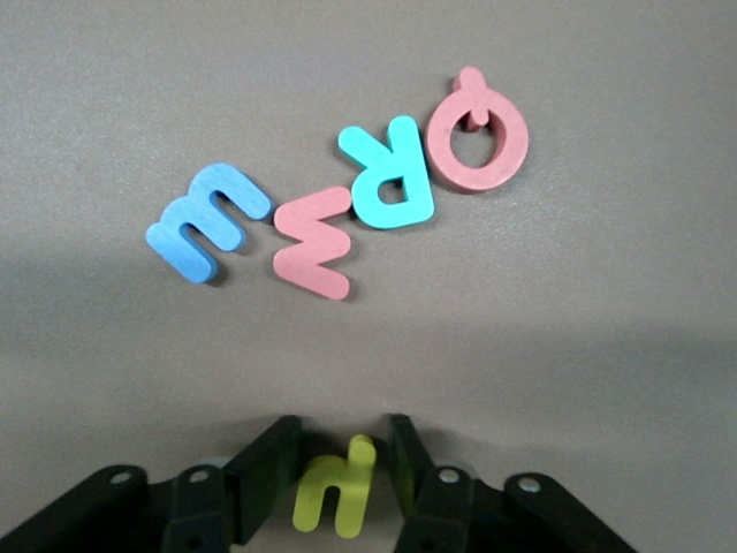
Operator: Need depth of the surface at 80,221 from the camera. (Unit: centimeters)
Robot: Its depth is about 14.4 centimeters.
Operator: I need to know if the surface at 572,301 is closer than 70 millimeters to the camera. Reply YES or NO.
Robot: NO
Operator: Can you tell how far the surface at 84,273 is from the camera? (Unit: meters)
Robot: That's 0.145 meters.
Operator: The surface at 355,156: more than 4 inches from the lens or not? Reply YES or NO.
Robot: YES
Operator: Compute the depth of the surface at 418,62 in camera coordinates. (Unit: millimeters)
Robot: Its depth is about 148 millimeters.
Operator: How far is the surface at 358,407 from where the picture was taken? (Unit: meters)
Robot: Roughly 0.152 meters.
